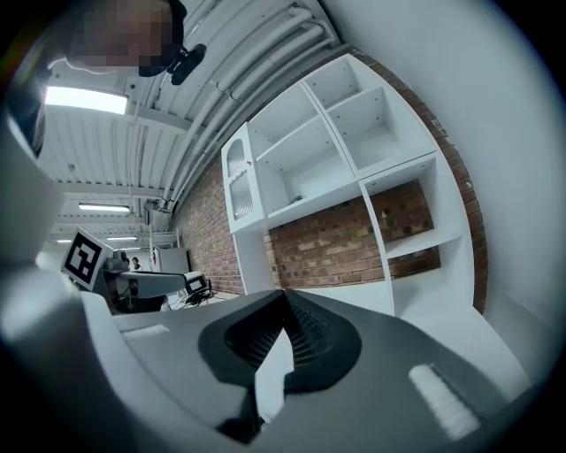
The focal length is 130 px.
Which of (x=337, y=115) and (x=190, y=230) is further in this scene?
(x=190, y=230)

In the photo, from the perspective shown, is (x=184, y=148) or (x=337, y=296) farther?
(x=184, y=148)

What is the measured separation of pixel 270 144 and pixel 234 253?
1.02 metres

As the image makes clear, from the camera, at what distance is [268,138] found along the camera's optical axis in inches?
33.24

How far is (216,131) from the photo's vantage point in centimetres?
149.2

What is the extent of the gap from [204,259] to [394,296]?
2078 mm

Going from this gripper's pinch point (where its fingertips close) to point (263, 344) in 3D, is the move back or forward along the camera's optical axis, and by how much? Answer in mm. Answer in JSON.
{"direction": "back", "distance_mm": 33}

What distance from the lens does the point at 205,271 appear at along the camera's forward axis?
5.602 feet

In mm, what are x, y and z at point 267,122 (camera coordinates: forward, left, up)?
(719, 114, 638)

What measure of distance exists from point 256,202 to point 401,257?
29.95 inches

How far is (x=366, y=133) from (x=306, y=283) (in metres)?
0.93

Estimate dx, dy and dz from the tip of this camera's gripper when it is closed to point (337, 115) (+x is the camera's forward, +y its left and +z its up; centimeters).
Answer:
(33.6, -22.1, 50.2)

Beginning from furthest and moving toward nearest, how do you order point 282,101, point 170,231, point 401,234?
point 170,231 → point 282,101 → point 401,234

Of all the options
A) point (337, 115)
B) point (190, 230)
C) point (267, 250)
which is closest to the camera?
point (337, 115)

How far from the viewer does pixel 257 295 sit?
9.5cm

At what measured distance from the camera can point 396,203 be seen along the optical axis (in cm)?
53.3

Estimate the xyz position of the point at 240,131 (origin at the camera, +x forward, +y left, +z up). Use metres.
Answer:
(0.716, 0.279, 0.579)

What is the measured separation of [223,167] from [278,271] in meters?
0.83

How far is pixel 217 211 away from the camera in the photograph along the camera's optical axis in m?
1.47

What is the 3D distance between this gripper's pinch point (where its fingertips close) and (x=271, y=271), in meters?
0.85

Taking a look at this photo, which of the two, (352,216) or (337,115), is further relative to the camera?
(352,216)

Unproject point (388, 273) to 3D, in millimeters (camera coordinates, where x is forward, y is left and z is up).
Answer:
(334, -313, -152)

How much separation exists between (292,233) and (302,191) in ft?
0.93

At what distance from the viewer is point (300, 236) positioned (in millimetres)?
848

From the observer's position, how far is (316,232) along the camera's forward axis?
785 millimetres

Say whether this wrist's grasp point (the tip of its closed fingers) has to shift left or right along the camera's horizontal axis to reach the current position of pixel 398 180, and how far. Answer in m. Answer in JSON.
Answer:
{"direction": "right", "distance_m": 0.427}

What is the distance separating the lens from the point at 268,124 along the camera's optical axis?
2.408ft
